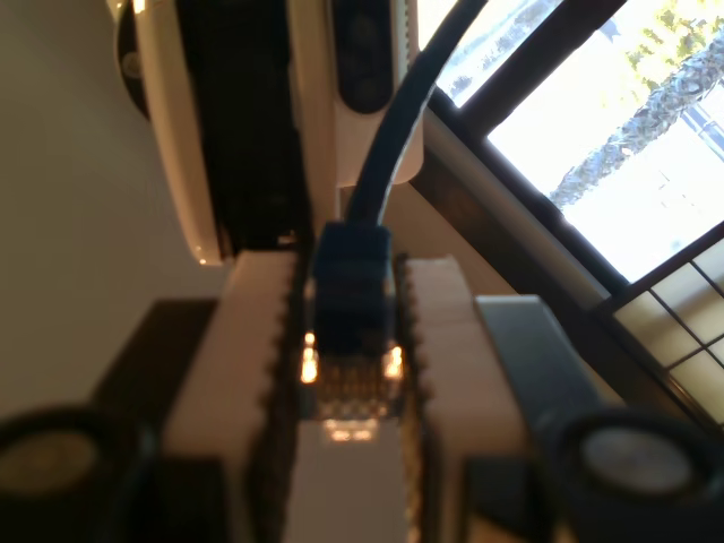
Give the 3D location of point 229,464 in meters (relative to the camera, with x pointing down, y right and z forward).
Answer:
(0.021, -0.014, 0.075)

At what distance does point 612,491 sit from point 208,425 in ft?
0.144

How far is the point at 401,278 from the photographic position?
0.393 ft

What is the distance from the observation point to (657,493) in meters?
0.066

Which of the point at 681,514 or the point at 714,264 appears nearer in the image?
the point at 681,514

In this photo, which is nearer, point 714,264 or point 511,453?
point 511,453

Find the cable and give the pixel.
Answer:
(390, 125)

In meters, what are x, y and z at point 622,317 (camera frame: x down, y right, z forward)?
(0.126, 0.797, 2.098)

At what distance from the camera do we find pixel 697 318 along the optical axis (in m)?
2.030

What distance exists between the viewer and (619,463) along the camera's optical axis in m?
0.073

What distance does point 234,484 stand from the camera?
0.073 metres

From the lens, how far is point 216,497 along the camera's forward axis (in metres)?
0.071

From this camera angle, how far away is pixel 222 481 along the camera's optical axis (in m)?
0.073

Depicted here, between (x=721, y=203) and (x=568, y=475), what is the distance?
2.779m

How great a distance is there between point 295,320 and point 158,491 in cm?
3.9

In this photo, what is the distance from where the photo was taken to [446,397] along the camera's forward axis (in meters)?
0.085

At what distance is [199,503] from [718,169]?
9.526ft

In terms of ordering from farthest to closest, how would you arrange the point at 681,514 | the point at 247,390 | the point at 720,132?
the point at 720,132
the point at 247,390
the point at 681,514
